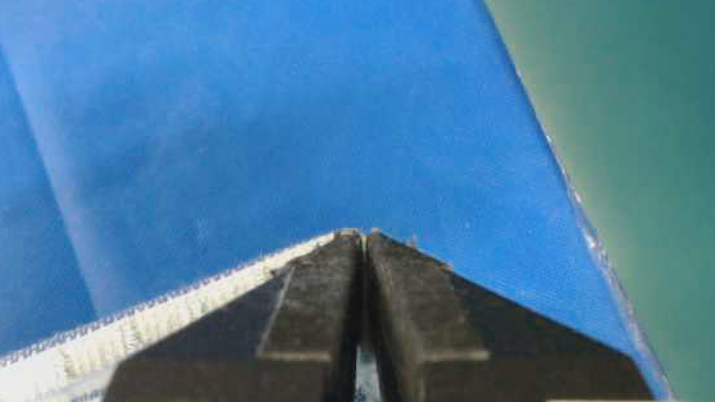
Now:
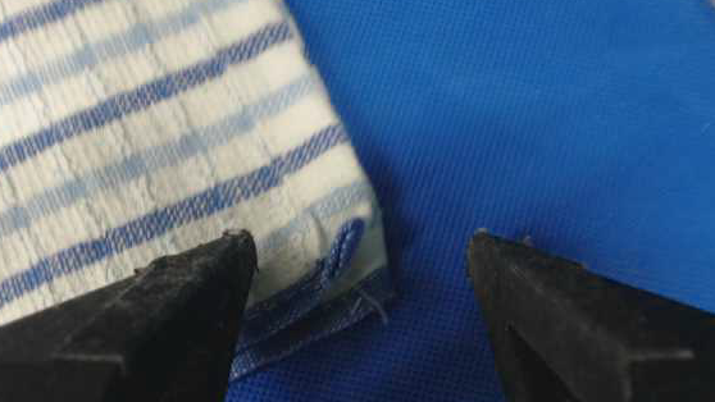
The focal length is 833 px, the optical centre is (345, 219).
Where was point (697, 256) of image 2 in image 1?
out of view
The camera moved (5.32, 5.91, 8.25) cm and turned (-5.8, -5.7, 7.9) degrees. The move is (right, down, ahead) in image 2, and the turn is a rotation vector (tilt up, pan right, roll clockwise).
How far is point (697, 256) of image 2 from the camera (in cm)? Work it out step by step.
In image 1: out of view, so can't triangulate
Depth ≈ 18.4 cm
